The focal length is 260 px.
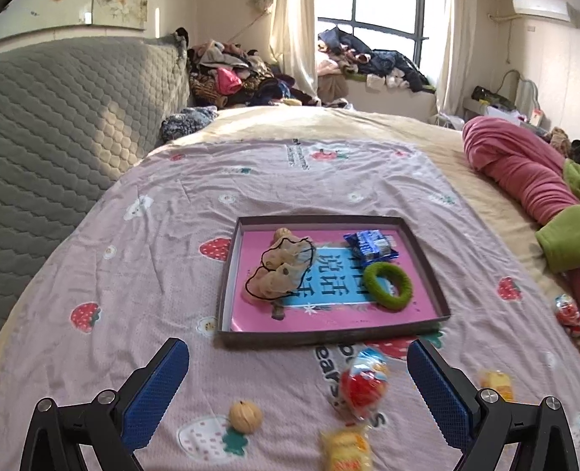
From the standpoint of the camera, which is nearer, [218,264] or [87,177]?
[218,264]

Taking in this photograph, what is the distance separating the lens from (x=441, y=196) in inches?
23.16

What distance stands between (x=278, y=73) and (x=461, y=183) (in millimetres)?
2022

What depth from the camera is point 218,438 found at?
19.9 cm

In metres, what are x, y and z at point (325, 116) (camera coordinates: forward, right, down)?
(1.280, 0.181, -0.634)

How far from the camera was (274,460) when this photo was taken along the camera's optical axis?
18.2 cm

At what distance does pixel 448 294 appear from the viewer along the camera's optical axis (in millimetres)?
352

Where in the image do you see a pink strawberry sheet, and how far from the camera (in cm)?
(168, 245), 43.8 cm

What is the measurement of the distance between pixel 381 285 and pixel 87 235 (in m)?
0.579

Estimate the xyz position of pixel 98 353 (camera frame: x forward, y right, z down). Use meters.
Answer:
(0.256, -0.261, 0.149)

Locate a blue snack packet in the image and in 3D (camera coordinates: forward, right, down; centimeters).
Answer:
(370, 244), at (40.6, 12.9, 1.3)

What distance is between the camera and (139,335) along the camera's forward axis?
29.1 centimetres

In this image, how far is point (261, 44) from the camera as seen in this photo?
6.486ft

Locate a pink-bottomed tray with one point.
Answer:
[429,279]

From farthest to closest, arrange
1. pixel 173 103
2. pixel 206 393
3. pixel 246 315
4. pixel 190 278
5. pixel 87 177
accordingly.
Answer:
pixel 173 103 > pixel 87 177 > pixel 190 278 > pixel 246 315 > pixel 206 393

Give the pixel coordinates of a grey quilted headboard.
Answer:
[49, 135]

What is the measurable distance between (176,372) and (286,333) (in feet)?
0.659

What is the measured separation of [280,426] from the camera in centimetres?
21.4

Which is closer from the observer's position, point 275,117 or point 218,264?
point 218,264

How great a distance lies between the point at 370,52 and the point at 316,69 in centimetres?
86.3

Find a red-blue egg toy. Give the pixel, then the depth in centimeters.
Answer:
(364,383), 21.0 centimeters

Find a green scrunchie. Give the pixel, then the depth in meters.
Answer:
(388,286), 0.369 meters

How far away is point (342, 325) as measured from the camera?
1.038 ft
